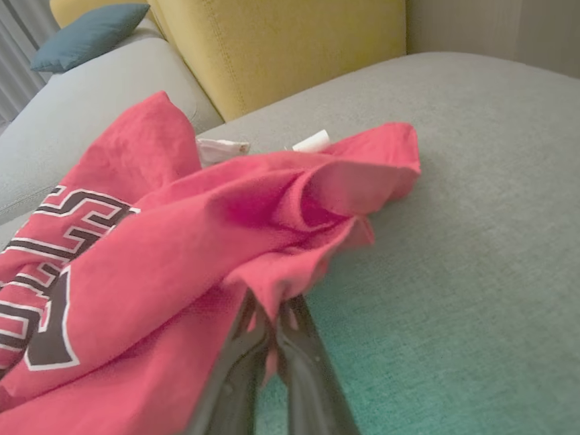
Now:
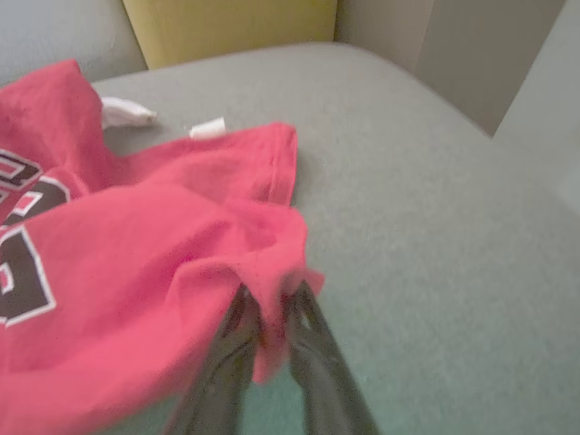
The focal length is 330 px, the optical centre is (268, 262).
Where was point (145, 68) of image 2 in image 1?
[224, 122]
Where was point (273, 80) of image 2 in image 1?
[362, 96]
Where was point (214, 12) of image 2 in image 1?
[286, 55]
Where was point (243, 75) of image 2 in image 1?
[328, 99]
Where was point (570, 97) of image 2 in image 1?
out of view
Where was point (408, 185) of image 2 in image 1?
[574, 162]
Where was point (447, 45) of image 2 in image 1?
[547, 24]
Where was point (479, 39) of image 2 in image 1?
out of view
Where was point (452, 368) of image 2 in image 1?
out of view
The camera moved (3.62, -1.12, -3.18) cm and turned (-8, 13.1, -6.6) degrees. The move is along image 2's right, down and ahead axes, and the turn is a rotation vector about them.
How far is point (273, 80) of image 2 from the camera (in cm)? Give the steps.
Same point in image 1: (362, 96)
Lens distortion: small
With the camera's turn undone = (362, 96) rotated by (8, -13.1, 6.6) degrees = (310, 51)
Parallax in x = 310 - 273 = 37 px
Pixels from centre = 310 - 268 = 42 px
Depth = (focal length * move right - pixels from centre * move ahead) / parallax = (330 * 3.62 - 42 * (-3.18)) / 37 = (1194.6 - (-133.56)) / 37 = 1328.16 / 37 = 35.9 cm
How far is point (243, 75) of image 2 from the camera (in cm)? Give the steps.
Same point in image 1: (328, 99)
Lens distortion: small
With the camera's turn undone = (328, 99) rotated by (8, -13.1, 6.6) degrees = (276, 46)
Parallax in x = 276 - 243 = 33 px
Pixels from centre = 276 - 268 = 8 px
Depth = (focal length * move right - pixels from centre * move ahead) / parallax = (330 * 3.62 - 8 * (-3.18)) / 33 = (1194.6 - (-25.44)) / 33 = 1220.04 / 33 = 37.0 cm
